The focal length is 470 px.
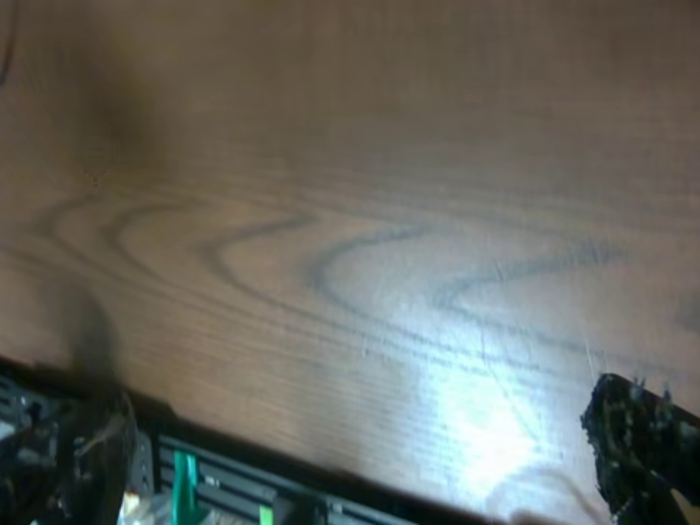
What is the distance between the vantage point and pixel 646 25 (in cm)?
24.0

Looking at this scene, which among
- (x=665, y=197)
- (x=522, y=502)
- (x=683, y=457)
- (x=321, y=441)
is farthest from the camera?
(x=321, y=441)

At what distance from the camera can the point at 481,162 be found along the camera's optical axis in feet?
0.939

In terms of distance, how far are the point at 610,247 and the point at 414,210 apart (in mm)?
116

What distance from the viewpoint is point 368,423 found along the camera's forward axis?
1.164 feet

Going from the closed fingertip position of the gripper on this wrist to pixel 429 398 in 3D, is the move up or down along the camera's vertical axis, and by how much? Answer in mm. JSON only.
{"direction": "down", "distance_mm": 61}

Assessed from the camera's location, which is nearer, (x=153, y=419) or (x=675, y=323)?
(x=675, y=323)

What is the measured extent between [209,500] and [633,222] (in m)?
0.398

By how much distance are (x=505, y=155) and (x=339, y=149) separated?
109mm

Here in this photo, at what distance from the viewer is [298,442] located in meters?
0.386

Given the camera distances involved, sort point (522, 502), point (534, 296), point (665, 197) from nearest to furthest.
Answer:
point (665, 197) < point (534, 296) < point (522, 502)

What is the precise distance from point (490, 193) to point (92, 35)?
352 mm

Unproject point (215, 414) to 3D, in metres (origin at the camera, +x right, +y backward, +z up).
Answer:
(-0.119, -0.418, -0.135)

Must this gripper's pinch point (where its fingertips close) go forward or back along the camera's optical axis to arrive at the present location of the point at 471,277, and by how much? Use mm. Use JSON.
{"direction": "forward", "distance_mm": 207}

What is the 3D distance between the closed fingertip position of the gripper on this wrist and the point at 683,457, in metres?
0.056

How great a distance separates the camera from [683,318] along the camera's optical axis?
25.9 centimetres

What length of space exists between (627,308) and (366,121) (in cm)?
19.4

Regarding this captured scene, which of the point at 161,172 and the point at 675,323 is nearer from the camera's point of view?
the point at 675,323

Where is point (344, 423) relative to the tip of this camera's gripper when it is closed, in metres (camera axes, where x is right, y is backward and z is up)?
(-0.003, -0.269, -0.089)

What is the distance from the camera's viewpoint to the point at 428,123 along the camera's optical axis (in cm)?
29.5

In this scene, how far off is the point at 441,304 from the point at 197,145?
22.3 cm

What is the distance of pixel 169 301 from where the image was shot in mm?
413

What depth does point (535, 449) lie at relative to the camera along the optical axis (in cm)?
30.7

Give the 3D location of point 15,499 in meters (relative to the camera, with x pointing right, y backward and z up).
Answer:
(-0.045, -0.064, -0.032)

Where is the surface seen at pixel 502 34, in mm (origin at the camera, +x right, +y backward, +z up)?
(87, -268, 130)

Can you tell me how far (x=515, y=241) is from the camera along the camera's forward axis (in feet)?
0.941

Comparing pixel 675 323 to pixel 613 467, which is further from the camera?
pixel 675 323
